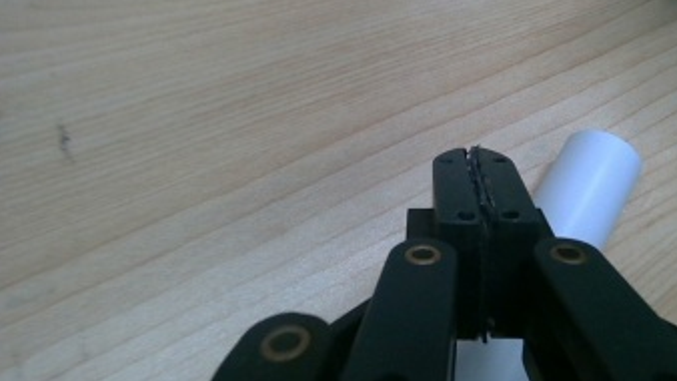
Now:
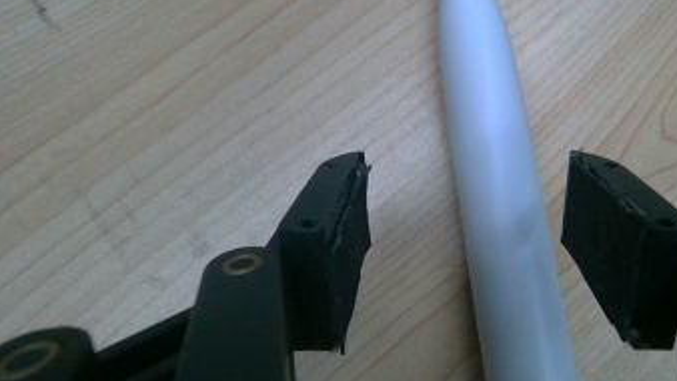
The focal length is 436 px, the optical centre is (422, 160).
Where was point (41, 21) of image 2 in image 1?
[59, 150]
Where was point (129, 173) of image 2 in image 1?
[81, 344]
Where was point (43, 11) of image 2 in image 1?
[65, 140]
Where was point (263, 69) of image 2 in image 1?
[265, 250]
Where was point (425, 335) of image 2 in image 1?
out of view
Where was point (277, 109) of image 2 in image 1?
[267, 301]
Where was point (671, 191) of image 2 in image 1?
out of view
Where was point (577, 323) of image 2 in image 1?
out of view
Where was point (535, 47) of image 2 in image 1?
hidden
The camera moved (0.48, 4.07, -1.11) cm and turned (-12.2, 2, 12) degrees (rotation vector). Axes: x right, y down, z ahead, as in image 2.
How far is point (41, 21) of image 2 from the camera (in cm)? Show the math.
Same point in image 1: (59, 150)
Lens distortion: small
Without the rotation = (59, 150) rotated by (12.2, -2, -12) degrees = (25, 136)
Disparity in y = 136 - 21 = 115 px
Pixels from centre = 136 - 160 = -24 px
Depth = (focal length * move down - pixels from centre * move ahead) / disparity = (436 * 4.07 - (-24) * (-1.11)) / 115 = (1774.52 - 26.64) / 115 = 1747.88 / 115 = 15.2 cm
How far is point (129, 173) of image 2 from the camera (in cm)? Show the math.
Same point in image 1: (81, 344)
Lens distortion: small
Without the rotation = (81, 344) rotated by (12.2, -2, -12) degrees = (119, 309)
Disparity in y = 309 - 173 = 136 px
Pixels from centre = 309 - 160 = 149 px
Depth = (focal length * move down - pixels from centre * move ahead) / disparity = (436 * 4.07 - 149 * (-1.11)) / 136 = (1774.52 - (-165.39)) / 136 = 1939.91 / 136 = 14.3 cm
